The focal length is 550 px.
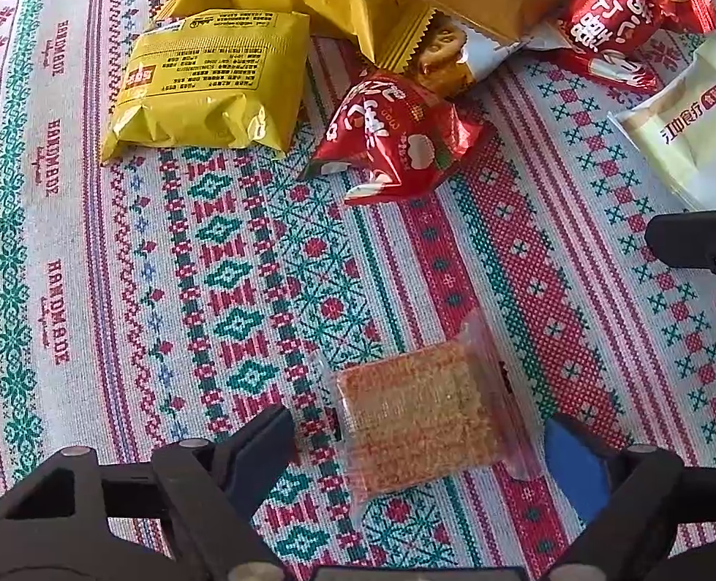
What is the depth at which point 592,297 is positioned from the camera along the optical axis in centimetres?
16.3

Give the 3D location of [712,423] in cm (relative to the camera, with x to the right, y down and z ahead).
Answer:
(11.2, 4.3, 14.3)

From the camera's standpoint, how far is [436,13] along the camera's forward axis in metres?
0.18

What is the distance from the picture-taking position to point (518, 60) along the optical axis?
19.0 cm

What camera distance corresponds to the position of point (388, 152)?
0.496 ft

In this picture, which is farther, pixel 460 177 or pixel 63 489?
pixel 460 177

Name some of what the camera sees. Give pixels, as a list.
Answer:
- small clear-wrapped orange crisp cake (425, 415)

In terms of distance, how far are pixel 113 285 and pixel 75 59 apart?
4.94 inches

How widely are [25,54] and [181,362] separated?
0.19 m

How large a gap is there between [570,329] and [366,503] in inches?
3.25

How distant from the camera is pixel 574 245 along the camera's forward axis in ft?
0.56

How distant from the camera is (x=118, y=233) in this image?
7.35 inches

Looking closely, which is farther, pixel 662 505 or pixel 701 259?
pixel 701 259

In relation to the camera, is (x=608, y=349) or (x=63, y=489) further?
(x=608, y=349)

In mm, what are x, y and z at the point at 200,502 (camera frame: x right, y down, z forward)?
(-26, 33, 80)

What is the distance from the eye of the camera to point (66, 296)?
7.07 inches

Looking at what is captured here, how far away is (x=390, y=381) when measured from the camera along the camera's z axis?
0.466ft

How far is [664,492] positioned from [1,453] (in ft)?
0.67
